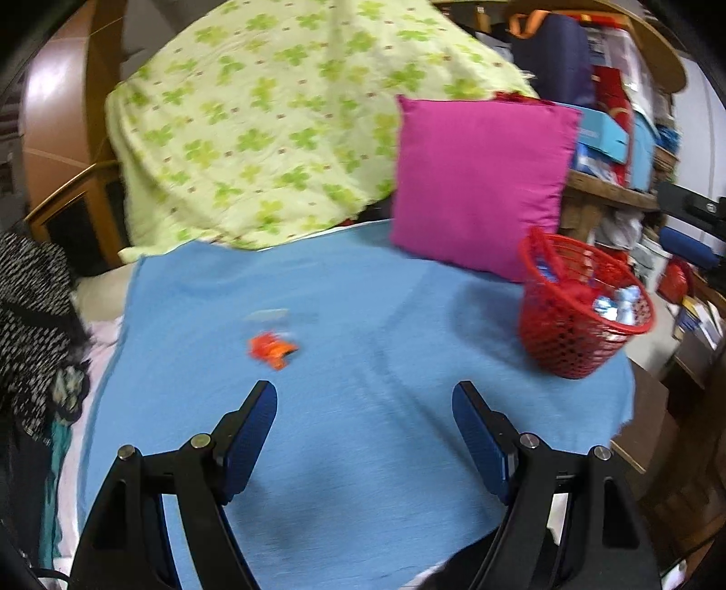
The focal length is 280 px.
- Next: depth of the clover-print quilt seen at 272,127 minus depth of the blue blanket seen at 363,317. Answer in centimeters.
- Along the depth axis, the clover-print quilt seen at 272,127 lies beyond the blue blanket seen at 363,317 by 36.2cm.
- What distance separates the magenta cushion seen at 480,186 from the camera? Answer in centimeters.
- The distance between the camera and the magenta cushion seen at 480,186 comes out to 43.2cm.
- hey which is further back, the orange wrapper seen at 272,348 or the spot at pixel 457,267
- Checking the orange wrapper seen at 272,348 against the spot at pixel 457,267, the farther from the camera turns out to be the spot at pixel 457,267.
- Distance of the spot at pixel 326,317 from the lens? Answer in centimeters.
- From the look of it, the spot at pixel 326,317 is 46.1cm from the camera.
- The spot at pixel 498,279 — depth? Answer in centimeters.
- From the look of it, the spot at pixel 498,279 is 52.1cm from the camera.
